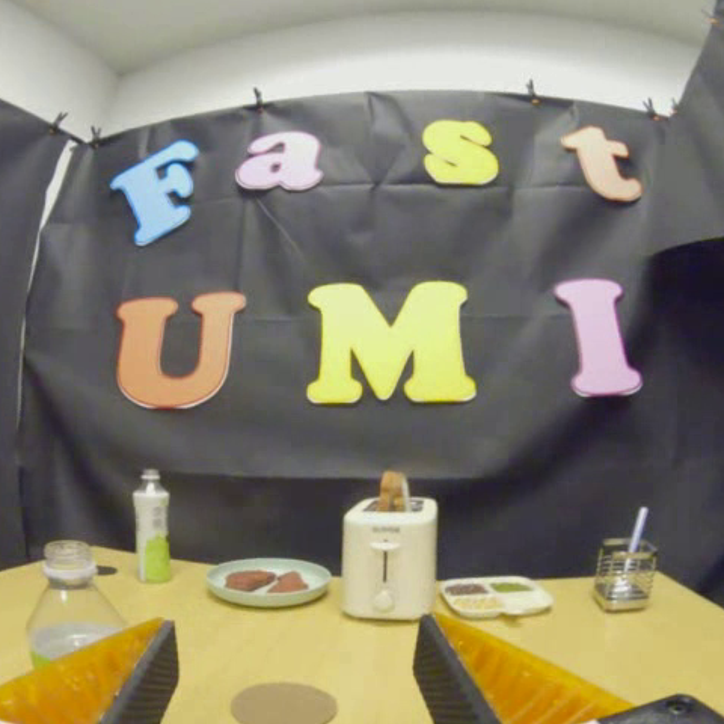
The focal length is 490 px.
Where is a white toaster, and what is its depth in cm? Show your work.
Location: (389, 558)
Endpoints: (341, 557), (435, 559)
Size in pixels = sqrt((435 - 341)^2 + (559 - 557)^2) = 94 px
Actual size ≈ 12.5 cm
Distance from the camera = focal length * actual size / size in pixels = 490 * 12.5 / 94 = 65.2 cm
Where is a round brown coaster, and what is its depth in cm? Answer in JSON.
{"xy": [284, 708], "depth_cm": 36.7}
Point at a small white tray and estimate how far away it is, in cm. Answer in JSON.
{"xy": [495, 596], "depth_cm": 63.6}
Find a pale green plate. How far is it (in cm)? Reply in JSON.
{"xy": [269, 581], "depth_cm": 76.5}
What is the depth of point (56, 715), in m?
0.080
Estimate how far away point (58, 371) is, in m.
1.034
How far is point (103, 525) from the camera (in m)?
1.039
